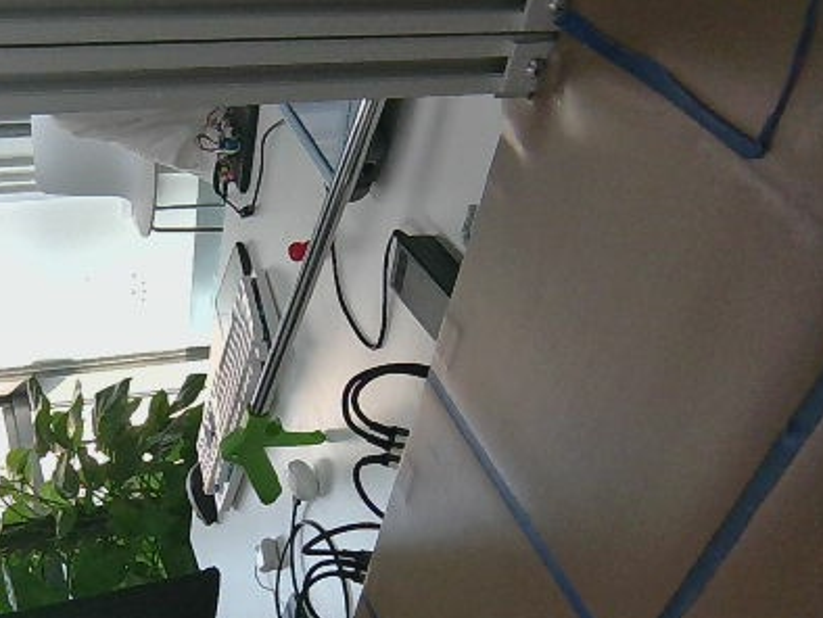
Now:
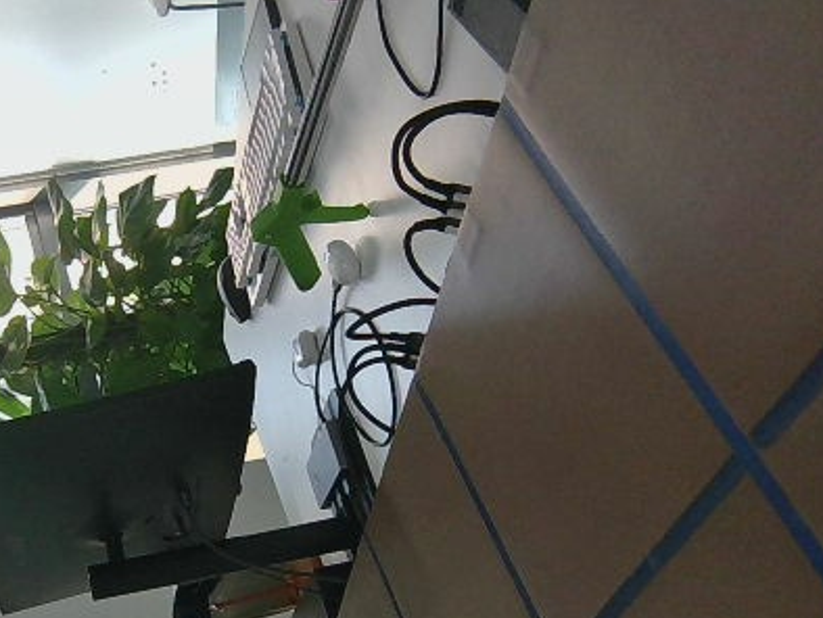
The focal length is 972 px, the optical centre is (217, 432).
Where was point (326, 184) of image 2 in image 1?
[288, 412]
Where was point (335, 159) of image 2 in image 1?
[296, 389]
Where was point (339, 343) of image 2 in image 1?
[298, 553]
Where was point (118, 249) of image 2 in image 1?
[91, 444]
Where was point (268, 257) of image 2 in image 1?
[234, 470]
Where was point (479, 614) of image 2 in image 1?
out of view
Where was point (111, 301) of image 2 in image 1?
[82, 493]
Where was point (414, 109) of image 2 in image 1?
[361, 364]
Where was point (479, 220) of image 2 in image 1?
[413, 466]
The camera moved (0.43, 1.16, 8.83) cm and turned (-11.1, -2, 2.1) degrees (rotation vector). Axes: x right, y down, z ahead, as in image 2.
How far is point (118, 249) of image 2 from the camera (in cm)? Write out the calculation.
Same point in image 1: (91, 444)
Lens distortion: small
With the camera's turn undone = (91, 444) rotated by (11.1, 2, -2.1) degrees = (121, 258)
Shift in y = 258 - 249 = 9 px, too small to triangulate
Depth by eye ~ 312.8 cm
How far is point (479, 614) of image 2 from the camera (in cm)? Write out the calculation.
Same point in image 1: out of view, so can't triangulate
Depth by eye ~ 70.0 cm
